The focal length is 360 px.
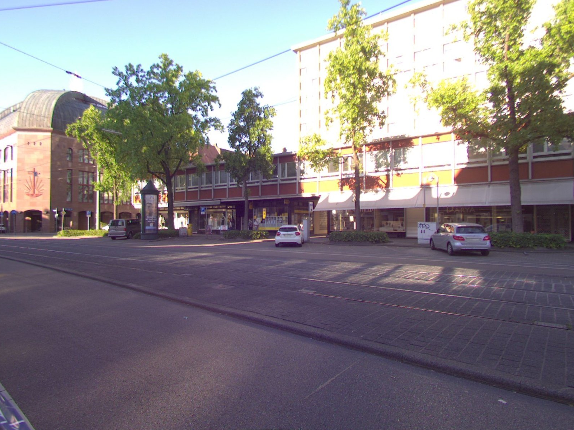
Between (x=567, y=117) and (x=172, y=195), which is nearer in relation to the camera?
(x=567, y=117)

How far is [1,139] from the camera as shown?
59.1m

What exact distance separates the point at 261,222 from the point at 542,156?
25833 mm

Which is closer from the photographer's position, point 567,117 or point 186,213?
point 567,117

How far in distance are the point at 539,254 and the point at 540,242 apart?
4.13 feet

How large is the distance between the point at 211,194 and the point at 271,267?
1197 inches

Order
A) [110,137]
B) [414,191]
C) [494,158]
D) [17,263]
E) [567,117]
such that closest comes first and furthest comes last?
[17,263]
[567,117]
[494,158]
[414,191]
[110,137]

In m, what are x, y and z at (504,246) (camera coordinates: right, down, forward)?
(11.38, 1.60, 19.31)

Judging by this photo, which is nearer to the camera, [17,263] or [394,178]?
[17,263]

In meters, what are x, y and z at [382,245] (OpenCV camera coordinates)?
(6.31, 1.94, 23.88)

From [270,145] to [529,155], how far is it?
61.1ft

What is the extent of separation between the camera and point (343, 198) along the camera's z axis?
31163mm

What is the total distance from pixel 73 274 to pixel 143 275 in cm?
215

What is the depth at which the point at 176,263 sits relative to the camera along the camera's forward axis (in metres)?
12.2

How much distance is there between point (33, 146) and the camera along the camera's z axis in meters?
55.3

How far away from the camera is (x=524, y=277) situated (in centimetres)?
923

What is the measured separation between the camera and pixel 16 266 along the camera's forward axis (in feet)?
38.9

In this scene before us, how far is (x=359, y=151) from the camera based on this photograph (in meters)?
30.4

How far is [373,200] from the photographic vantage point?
29.2 m

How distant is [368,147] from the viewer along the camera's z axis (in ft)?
98.5

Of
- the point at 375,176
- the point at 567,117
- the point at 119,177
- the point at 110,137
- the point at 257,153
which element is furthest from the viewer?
the point at 119,177

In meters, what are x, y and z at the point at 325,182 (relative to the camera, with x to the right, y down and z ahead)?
(3.47, -2.87, 32.37)

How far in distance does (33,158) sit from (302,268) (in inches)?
2409
